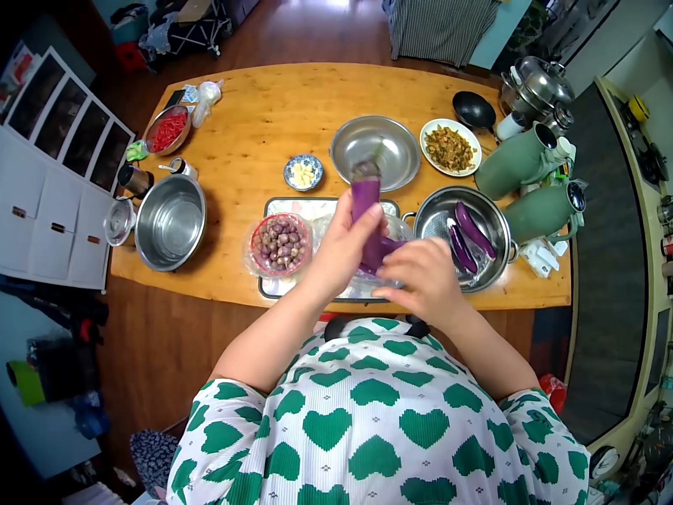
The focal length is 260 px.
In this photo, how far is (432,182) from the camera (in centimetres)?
74.7

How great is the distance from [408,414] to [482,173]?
768 mm

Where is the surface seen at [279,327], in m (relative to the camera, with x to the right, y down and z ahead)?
(-0.074, 0.096, 0.318)

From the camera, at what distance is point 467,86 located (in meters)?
0.835

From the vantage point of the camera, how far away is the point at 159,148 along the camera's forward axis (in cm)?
77.8

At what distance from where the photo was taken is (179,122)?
0.781 meters

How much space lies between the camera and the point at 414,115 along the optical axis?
791 millimetres

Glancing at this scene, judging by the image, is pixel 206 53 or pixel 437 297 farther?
pixel 206 53

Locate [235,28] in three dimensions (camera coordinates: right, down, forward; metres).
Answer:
(-1.229, -2.449, 1.918)

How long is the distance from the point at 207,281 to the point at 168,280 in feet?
0.500

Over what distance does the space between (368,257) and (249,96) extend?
0.881 metres

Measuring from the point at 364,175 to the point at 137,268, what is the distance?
82.7 centimetres

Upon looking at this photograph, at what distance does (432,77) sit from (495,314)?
1.391 metres

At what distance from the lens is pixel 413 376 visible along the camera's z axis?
276mm

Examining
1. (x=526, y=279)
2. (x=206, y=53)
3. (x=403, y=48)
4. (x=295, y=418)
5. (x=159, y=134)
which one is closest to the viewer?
(x=295, y=418)

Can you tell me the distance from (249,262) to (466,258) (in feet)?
1.948

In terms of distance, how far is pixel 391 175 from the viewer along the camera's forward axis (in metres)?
0.746

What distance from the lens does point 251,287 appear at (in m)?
0.733

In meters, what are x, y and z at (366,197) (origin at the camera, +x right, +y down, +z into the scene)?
(0.033, -0.061, 0.286)

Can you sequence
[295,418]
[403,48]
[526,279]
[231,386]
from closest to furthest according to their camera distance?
1. [295,418]
2. [231,386]
3. [526,279]
4. [403,48]

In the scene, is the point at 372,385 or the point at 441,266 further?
the point at 441,266

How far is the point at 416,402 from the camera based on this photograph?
22.7 cm

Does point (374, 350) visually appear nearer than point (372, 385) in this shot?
No
